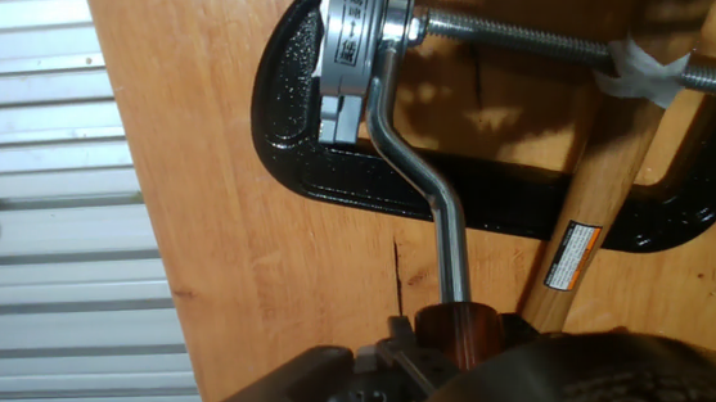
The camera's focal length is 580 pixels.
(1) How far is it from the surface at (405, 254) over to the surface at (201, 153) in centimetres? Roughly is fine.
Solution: Approx. 15 centimeters.
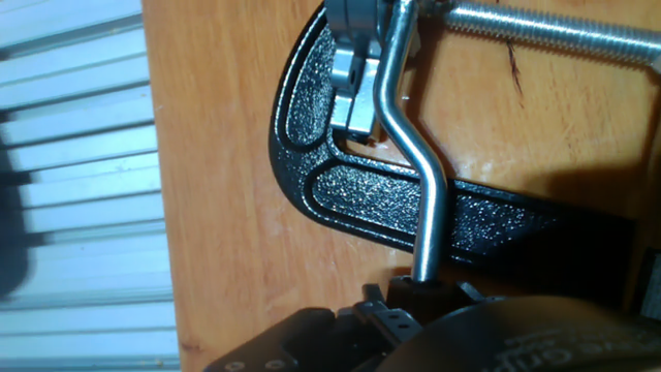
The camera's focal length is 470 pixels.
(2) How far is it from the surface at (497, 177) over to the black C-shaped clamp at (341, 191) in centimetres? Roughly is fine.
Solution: Approx. 9 centimeters.
